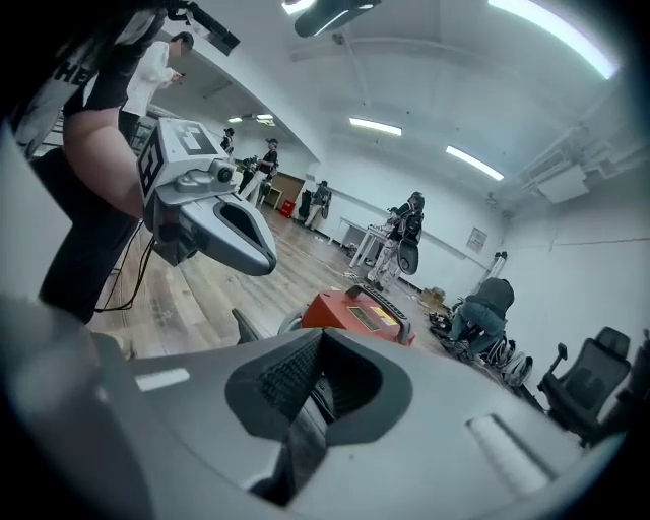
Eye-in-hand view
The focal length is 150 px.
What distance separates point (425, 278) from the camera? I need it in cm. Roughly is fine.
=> about 297 centimeters
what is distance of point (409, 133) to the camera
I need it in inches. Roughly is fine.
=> about 102 inches
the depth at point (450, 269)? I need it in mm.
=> about 2772 millimeters
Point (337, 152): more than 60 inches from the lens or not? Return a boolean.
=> true
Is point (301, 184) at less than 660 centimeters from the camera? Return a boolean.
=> true
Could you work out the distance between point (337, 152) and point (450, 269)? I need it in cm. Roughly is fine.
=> about 390 centimeters
